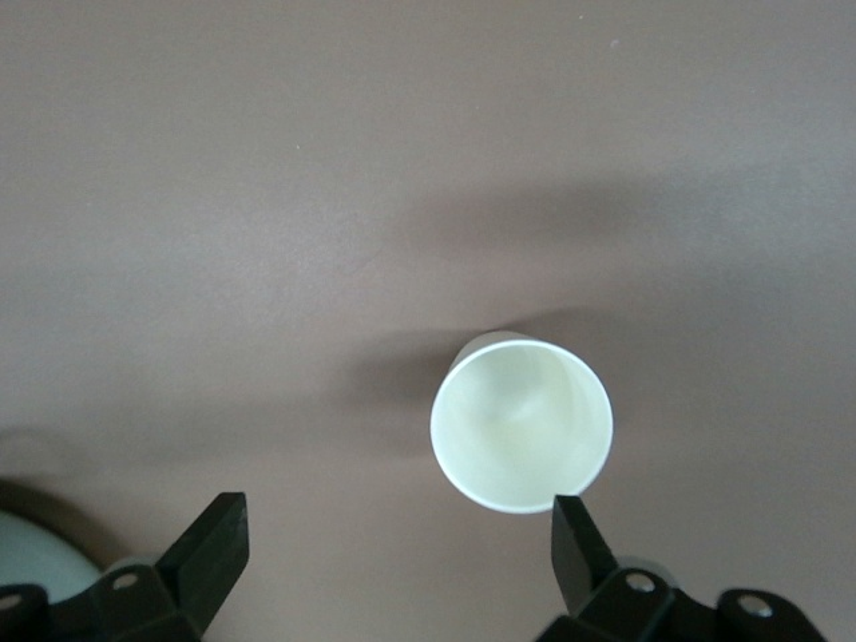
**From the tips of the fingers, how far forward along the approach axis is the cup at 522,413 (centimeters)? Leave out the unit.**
13.8

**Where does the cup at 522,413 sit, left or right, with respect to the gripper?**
right

